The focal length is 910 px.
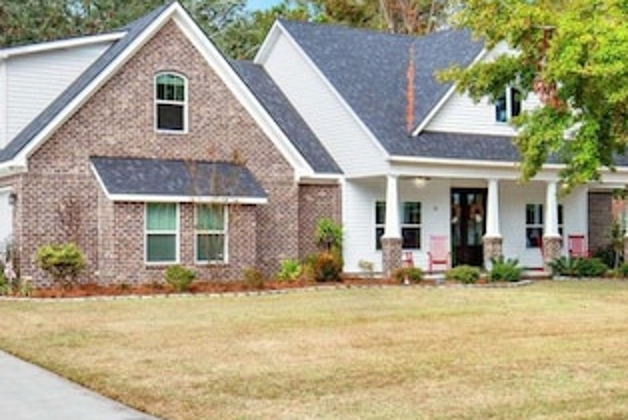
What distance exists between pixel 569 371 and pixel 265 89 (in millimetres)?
18050

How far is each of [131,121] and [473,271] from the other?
8806 millimetres

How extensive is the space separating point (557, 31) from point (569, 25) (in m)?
0.77

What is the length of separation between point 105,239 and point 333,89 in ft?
26.1

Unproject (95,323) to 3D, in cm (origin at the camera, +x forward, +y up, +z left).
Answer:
(1349, -169, 327)

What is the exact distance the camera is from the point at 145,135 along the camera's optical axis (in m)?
20.8

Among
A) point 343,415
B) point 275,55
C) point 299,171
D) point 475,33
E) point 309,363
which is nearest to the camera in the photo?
point 343,415

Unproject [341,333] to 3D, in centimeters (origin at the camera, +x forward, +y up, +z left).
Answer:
(1253, -170, -37)

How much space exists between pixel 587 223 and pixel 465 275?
820cm

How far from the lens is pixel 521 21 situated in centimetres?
1798

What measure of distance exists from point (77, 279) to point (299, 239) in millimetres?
5950

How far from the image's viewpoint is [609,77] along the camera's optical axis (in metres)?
17.2

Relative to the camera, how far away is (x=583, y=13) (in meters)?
17.9

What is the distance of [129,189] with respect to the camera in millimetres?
19534

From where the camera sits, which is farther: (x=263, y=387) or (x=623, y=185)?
(x=623, y=185)

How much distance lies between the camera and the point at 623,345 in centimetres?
1145

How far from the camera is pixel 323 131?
25.1m

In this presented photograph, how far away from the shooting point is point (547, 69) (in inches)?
701

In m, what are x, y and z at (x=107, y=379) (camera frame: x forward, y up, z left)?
(9.00, -1.69, 2.07)

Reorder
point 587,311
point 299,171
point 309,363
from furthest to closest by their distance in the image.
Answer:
point 299,171 → point 587,311 → point 309,363

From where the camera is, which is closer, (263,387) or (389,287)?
(263,387)

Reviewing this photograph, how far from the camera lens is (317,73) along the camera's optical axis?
25012mm
